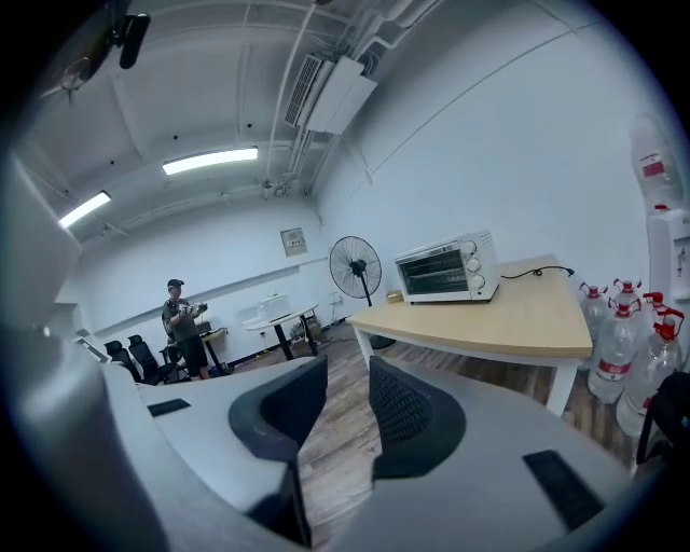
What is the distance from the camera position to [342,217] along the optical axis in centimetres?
269.3

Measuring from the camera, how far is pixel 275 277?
2923 millimetres

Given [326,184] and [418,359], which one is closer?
[418,359]

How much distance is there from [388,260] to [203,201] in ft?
11.224

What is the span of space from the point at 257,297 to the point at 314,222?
6.312 ft

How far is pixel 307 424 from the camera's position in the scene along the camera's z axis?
0.075 meters

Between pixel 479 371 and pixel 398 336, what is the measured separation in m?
0.994

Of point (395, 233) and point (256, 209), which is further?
point (256, 209)

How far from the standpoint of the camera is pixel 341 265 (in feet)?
6.594

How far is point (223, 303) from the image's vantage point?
2448mm

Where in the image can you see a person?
(178,322)

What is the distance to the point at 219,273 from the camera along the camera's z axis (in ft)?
8.012

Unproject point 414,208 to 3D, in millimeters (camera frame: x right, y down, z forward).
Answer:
(690, -722, 1545)

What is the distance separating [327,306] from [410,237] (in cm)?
225.9

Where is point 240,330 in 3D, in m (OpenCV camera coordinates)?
(-1.926, 0.944, 2.545)

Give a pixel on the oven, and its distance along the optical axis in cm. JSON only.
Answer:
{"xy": [444, 267], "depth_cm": 61.9}

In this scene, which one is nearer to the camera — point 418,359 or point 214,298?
point 418,359

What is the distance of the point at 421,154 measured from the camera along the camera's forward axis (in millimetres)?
1278

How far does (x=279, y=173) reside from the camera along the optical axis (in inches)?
101.66
